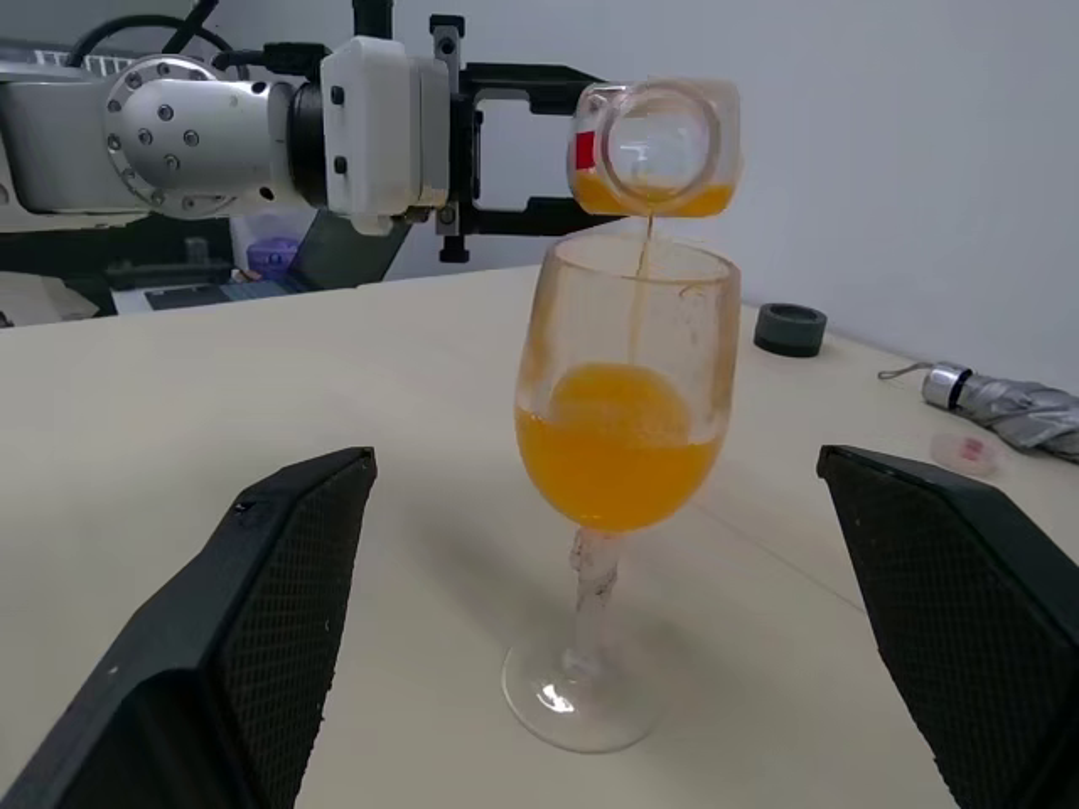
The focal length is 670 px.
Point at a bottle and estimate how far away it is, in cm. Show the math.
Position in the image: (653, 144)
Edge pixels: (570, 148), (739, 148)
Apparent size = 739 − 570 = 169 px
True size ≈ 4.9 cm
Distance = focal length × true size / apparent size = 670 × 4.9 / 169 = 19.4 cm
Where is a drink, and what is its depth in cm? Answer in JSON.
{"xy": [612, 455], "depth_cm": 20.0}
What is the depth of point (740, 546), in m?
0.36
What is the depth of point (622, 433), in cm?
19.7
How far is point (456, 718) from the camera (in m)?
0.25
